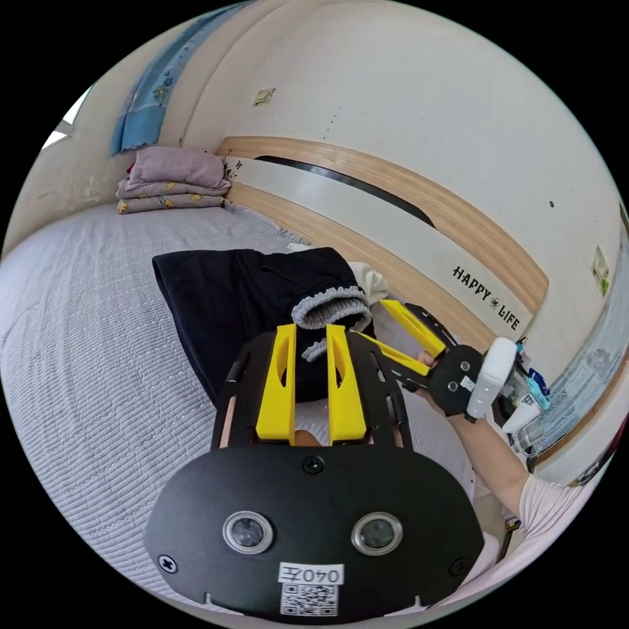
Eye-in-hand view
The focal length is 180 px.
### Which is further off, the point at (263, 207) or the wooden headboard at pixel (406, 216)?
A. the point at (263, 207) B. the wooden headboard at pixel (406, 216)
A. the point at (263, 207)

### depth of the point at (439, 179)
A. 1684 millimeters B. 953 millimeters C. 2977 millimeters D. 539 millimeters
D. 539 millimeters

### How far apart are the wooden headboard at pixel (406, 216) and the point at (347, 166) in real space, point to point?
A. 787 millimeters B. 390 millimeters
B. 390 millimeters

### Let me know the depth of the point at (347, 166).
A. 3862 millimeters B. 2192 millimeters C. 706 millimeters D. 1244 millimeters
C. 706 millimeters

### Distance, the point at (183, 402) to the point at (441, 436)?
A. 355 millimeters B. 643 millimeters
B. 643 millimeters

